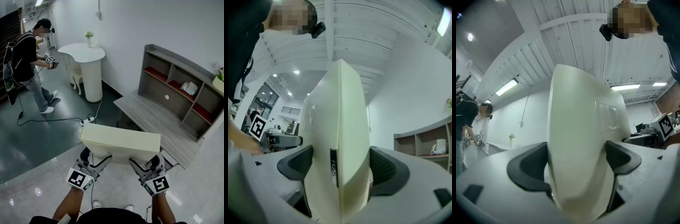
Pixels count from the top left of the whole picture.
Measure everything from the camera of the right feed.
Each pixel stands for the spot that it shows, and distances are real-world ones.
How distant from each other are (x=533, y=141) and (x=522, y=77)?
6.260 ft

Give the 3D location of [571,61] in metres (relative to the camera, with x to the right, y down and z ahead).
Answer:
(0.046, -1.320, 1.460)

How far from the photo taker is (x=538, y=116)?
4.863ft

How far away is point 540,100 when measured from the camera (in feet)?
5.457

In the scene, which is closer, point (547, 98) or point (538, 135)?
point (538, 135)

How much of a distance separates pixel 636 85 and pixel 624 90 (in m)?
1.036

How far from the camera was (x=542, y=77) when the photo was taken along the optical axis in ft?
6.274

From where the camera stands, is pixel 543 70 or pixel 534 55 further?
pixel 543 70

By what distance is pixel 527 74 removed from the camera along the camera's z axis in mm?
1725

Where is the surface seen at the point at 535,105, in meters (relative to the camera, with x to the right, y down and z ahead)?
(-0.846, -0.172, 1.659)

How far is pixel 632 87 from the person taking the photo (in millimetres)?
1551

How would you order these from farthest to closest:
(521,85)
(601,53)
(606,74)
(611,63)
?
(521,85), (606,74), (611,63), (601,53)

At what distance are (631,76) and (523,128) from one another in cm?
387.3

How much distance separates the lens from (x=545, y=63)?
1508mm

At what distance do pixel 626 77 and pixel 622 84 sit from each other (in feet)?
1.242

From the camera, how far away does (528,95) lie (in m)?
1.926

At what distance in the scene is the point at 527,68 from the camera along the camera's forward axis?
1562 millimetres
